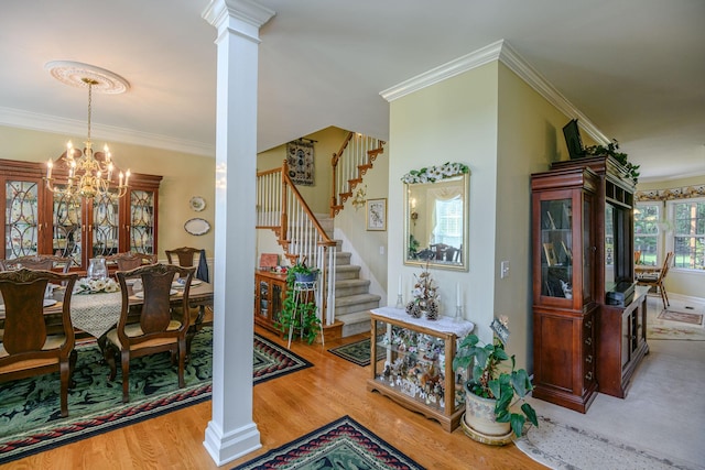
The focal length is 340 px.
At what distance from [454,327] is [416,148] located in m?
1.58

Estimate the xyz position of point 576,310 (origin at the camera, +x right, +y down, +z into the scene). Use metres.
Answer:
(1.79, 0.61, 2.68)

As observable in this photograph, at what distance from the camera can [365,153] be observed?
559 cm

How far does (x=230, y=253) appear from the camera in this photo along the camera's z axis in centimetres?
196

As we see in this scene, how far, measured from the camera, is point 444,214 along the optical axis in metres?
2.79

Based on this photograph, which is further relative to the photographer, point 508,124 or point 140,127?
point 140,127

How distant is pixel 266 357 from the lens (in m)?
3.56

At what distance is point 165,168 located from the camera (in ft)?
17.1

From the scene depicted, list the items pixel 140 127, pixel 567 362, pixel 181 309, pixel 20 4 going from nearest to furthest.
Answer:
pixel 20 4 → pixel 567 362 → pixel 181 309 → pixel 140 127

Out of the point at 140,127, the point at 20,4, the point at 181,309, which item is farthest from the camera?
the point at 140,127

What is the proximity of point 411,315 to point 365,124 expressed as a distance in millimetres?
2498

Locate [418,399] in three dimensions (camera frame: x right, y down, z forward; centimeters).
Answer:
(50, 126, 258)

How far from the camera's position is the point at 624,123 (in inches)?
158

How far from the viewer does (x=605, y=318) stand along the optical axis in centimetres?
302

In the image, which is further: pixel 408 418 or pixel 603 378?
pixel 603 378

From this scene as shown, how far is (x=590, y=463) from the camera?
202 centimetres

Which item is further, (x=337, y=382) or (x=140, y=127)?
(x=140, y=127)

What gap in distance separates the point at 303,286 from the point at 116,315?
178cm

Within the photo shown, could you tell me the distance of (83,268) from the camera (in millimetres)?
4367

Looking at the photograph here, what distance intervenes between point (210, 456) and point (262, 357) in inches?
61.0

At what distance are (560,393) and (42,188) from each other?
5.95 m

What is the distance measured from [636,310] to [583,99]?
2.28 meters

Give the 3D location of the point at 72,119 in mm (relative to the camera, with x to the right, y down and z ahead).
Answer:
(-3623, -1495, 4344)
